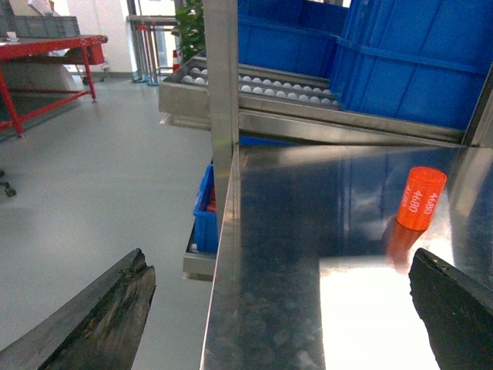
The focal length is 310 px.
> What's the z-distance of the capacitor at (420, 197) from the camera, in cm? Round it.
43 cm
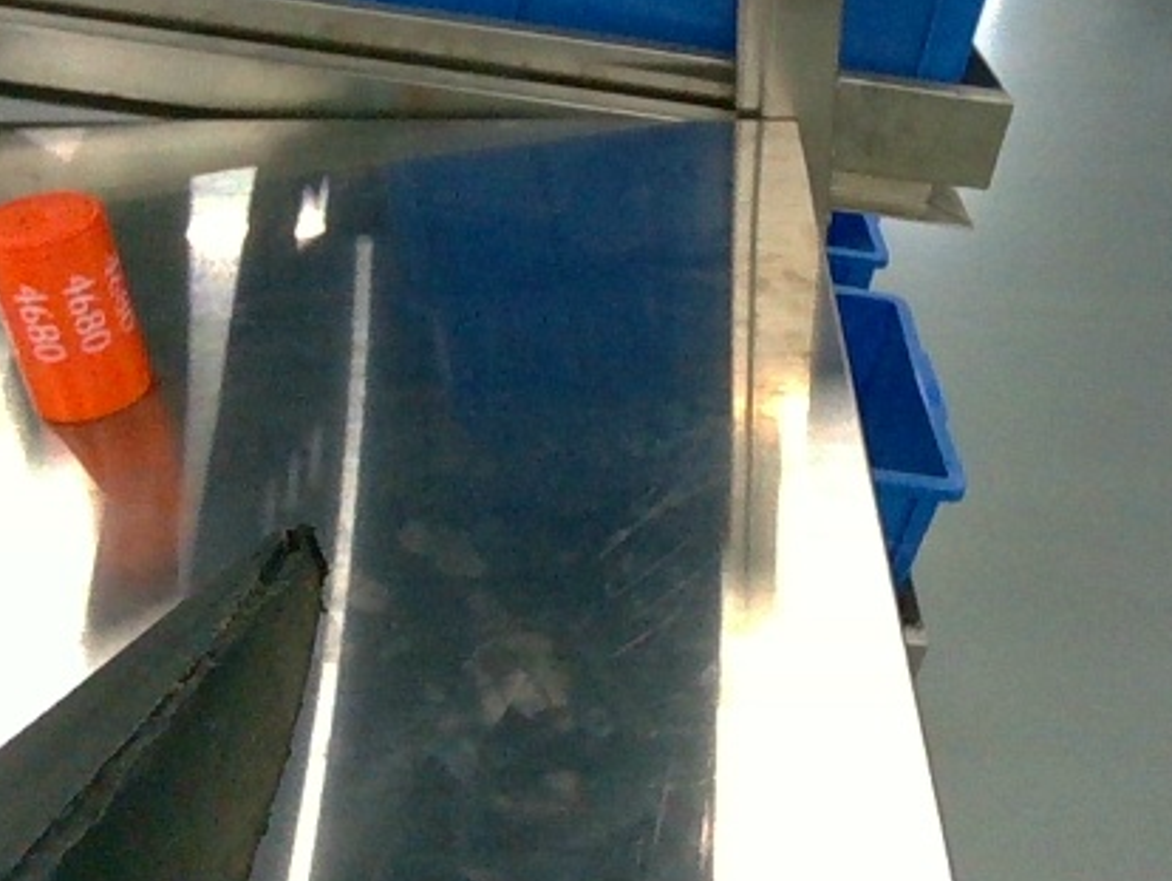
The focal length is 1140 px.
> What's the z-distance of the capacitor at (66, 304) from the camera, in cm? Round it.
44 cm
